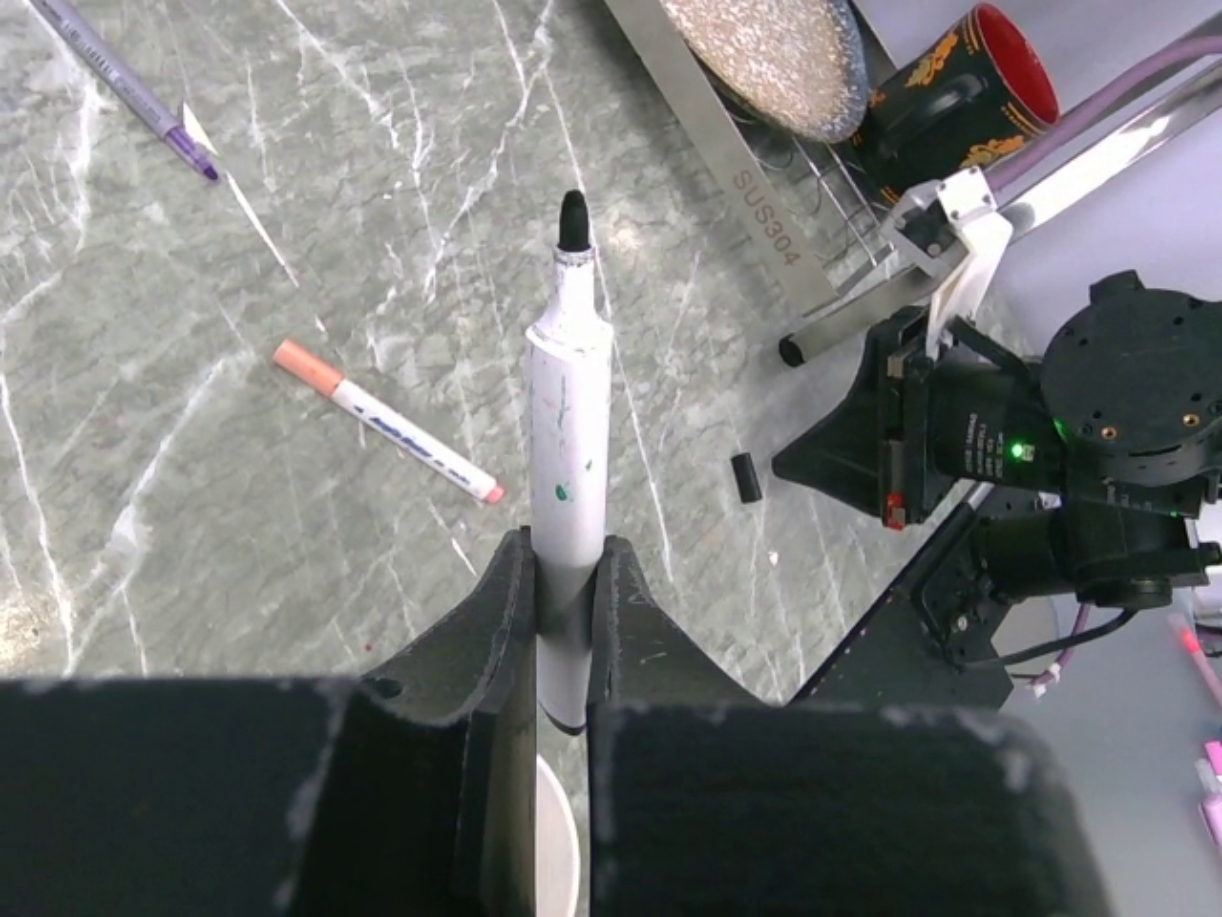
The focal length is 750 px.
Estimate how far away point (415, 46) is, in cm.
42.4
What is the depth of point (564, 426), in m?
0.110
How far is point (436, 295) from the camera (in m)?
0.390
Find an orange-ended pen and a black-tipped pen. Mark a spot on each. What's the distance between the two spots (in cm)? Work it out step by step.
Orange-ended pen: pixel (392, 425), depth ≈ 35.1 cm
Black-tipped pen: pixel (569, 409), depth ≈ 10.8 cm
Gap in the image plane ≈ 9.7 cm
Depth gap = 35.1 − 10.8 = 24.3 cm
Distance = √(gap in the image plane² + depth gap²) = √(9.7² + 24.3²) = 26.2 cm
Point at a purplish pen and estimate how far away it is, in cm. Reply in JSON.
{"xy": [125, 88], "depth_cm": 32.7}
